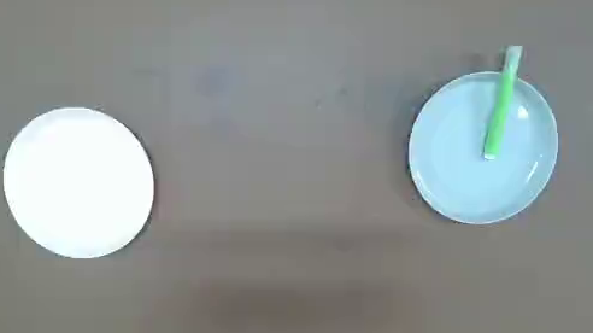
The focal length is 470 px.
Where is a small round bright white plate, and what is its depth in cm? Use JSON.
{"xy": [78, 182], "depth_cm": 58.4}
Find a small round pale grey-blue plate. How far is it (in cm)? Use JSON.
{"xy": [461, 190], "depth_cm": 58.6}
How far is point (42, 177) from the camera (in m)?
0.582
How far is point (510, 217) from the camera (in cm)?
59.7
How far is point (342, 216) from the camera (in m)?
0.595
